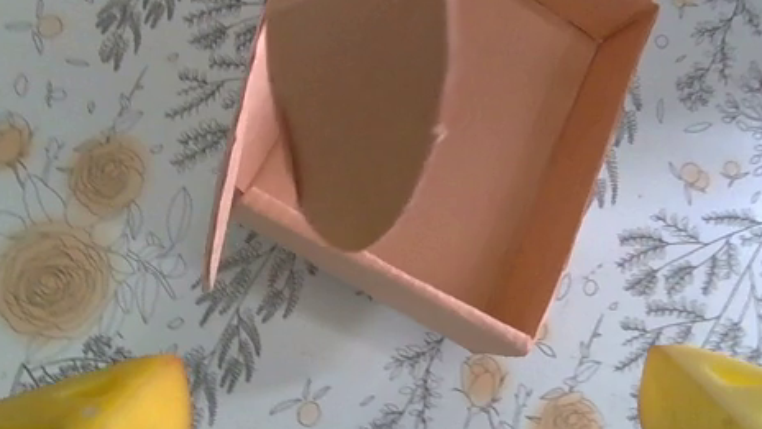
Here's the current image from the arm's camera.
Query: teleop check: sideways distance from claw to the paper box near 457,132? (in cm)
Result: right 1.9 cm
